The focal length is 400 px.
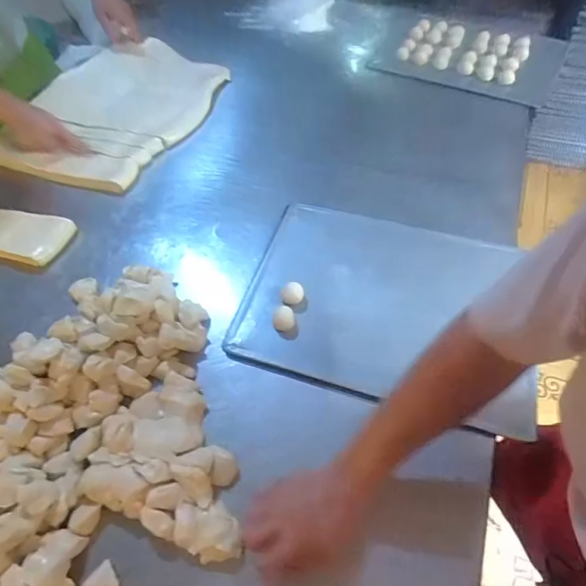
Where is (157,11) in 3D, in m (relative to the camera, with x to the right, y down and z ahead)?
(-0.400, -0.833, 1.175)

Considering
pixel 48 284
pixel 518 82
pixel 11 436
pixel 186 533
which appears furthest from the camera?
pixel 518 82

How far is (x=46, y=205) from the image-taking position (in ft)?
2.700

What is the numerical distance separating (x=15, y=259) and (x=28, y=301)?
9.7 cm

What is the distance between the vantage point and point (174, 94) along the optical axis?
1.013 m

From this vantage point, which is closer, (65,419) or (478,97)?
(65,419)

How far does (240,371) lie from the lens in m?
0.599

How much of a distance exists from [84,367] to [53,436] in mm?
96

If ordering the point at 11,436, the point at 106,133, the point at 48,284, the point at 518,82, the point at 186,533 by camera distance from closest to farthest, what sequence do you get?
the point at 186,533
the point at 11,436
the point at 48,284
the point at 106,133
the point at 518,82

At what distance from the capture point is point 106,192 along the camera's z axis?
0.821 m

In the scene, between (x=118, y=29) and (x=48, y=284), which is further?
(x=118, y=29)

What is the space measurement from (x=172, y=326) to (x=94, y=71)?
741 mm

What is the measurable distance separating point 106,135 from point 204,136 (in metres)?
0.212

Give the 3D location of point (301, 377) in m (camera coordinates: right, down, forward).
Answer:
(0.013, 0.124, 0.586)

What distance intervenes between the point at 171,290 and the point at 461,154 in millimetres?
1012

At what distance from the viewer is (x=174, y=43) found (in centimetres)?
129.8

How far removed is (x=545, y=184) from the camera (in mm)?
1570

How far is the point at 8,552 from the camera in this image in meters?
0.456

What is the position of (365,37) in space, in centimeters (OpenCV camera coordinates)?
(21.0, -74.0, 115.4)

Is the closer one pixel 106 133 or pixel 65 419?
pixel 65 419

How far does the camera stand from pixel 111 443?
1.645 ft

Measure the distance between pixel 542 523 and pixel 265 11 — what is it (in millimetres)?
1152

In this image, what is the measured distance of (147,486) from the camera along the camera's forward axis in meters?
0.487
